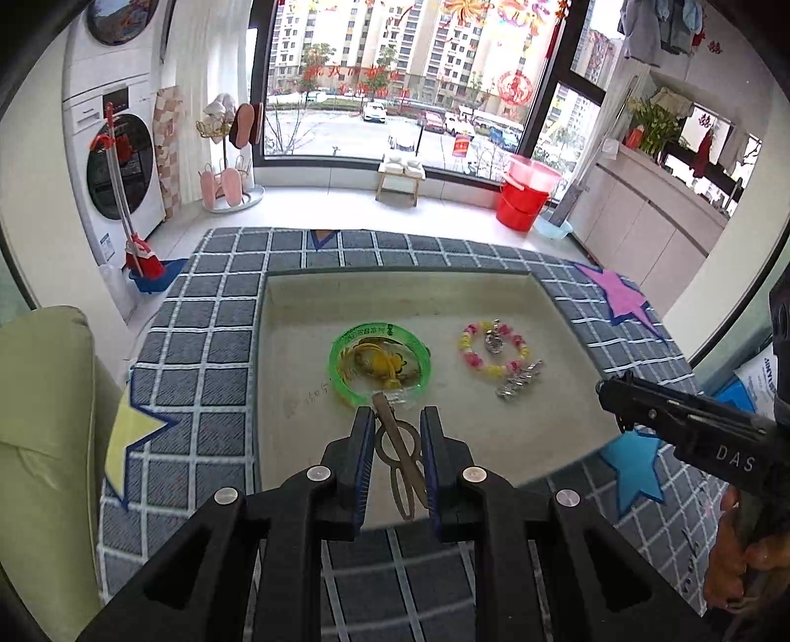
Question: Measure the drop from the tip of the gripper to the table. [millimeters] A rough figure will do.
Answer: 78 millimeters

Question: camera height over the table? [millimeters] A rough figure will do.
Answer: 198 millimeters

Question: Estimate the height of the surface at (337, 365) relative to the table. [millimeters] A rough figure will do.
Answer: 17 millimeters

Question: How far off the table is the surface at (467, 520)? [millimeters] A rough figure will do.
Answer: 124 millimeters

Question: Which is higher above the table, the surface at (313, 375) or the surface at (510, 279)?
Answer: The surface at (510, 279)

